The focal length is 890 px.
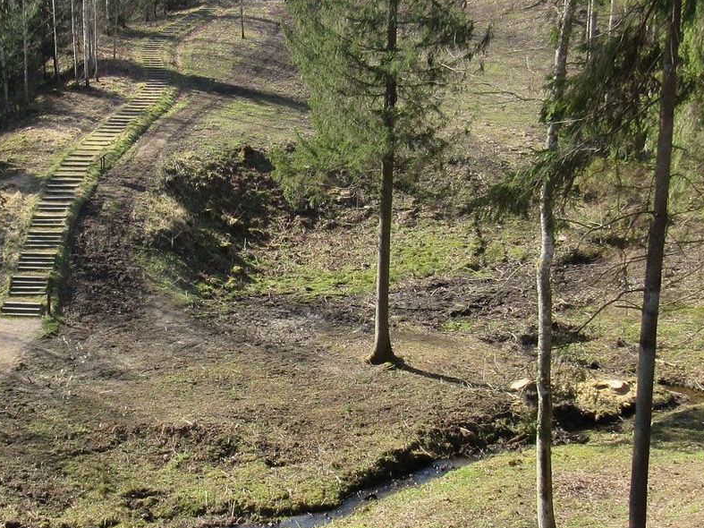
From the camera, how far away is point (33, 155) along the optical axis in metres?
29.5

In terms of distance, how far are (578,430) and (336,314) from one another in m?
7.52

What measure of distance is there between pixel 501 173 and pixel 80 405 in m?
16.6

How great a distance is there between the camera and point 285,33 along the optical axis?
20039mm

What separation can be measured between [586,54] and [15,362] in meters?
14.1

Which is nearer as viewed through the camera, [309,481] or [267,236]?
[309,481]

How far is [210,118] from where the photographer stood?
34.7 meters

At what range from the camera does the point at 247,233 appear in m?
27.8

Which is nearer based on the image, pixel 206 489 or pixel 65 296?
pixel 206 489

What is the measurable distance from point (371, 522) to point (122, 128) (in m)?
22.9

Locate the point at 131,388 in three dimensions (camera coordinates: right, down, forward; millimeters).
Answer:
(-4605, 2606, 17998)

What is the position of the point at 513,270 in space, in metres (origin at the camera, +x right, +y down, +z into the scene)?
(4.46, 0.21, 26.68)

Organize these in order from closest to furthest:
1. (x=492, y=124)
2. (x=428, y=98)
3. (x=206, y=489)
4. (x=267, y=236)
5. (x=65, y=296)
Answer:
(x=206, y=489) → (x=428, y=98) → (x=65, y=296) → (x=267, y=236) → (x=492, y=124)

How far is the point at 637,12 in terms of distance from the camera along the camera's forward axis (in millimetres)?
8498

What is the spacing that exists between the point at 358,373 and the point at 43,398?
22.1 feet

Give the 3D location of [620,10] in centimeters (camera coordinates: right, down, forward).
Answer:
(261, -253, 959)

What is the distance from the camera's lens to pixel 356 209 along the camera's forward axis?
3008 cm

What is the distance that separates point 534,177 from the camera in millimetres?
8410

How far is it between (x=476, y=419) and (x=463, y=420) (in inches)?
10.5

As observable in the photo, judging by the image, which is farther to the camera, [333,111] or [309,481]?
[333,111]

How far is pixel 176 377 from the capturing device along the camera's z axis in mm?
18740

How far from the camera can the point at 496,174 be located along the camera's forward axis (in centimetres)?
3070

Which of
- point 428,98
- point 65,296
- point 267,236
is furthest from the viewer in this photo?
point 267,236
